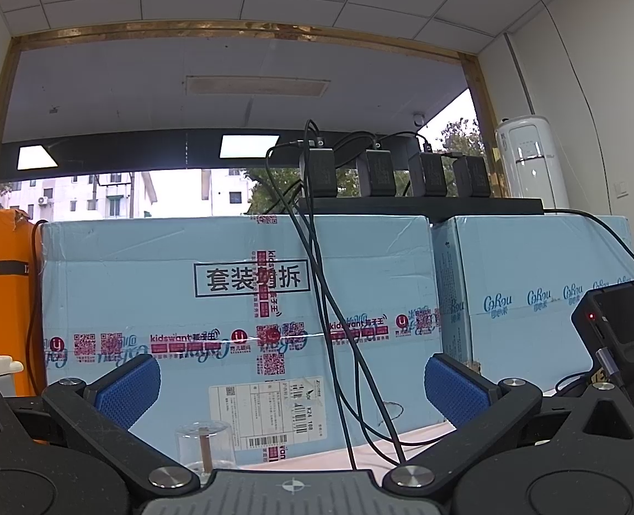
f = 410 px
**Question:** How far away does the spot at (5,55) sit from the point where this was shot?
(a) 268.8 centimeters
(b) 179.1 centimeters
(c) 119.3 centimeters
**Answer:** b

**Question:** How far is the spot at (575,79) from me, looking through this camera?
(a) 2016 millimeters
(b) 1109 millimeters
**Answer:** a

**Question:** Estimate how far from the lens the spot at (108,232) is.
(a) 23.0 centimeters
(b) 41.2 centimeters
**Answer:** b

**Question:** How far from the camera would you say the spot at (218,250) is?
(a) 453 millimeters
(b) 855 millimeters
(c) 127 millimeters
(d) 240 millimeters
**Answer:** a

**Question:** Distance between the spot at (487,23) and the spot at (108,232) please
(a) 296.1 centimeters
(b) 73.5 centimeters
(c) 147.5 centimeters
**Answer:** a

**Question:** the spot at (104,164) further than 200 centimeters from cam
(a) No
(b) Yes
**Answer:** b

